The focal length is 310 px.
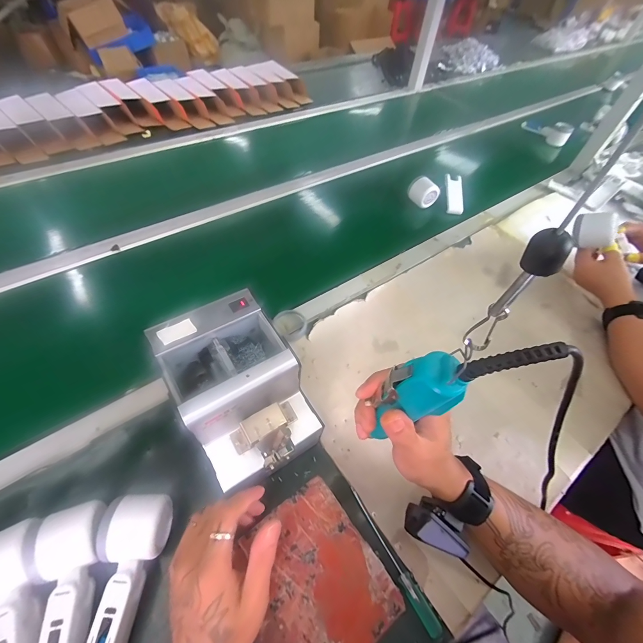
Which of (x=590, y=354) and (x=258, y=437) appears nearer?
(x=258, y=437)

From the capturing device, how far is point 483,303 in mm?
575

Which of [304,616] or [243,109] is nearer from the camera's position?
[304,616]

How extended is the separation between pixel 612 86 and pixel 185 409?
6.909 feet

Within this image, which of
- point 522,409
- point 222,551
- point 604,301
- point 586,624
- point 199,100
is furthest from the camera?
point 199,100

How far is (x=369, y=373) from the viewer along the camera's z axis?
479mm

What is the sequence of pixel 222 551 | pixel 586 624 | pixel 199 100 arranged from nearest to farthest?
pixel 222 551 < pixel 586 624 < pixel 199 100

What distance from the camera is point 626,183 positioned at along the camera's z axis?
77.0 centimetres

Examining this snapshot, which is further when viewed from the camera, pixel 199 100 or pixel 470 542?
pixel 199 100

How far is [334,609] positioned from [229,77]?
4.290 feet

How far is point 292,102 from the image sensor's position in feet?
3.378

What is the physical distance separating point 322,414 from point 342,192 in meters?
1.156

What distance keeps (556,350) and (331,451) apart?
1.012 ft

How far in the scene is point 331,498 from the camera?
1.133ft

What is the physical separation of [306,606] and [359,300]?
0.411 meters

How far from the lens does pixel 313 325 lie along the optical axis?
514mm

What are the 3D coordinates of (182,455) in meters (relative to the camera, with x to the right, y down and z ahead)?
(-0.187, 0.179, 0.414)

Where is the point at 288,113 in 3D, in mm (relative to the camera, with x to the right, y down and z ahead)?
(-111, -692, 1030)

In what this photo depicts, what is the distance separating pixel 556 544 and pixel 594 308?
0.469 metres

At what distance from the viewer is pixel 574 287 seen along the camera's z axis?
60.7 cm

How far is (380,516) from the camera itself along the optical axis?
37.5 centimetres

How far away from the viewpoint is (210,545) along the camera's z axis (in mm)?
266

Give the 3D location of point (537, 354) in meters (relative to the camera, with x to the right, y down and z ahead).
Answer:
(0.124, 0.019, 0.177)
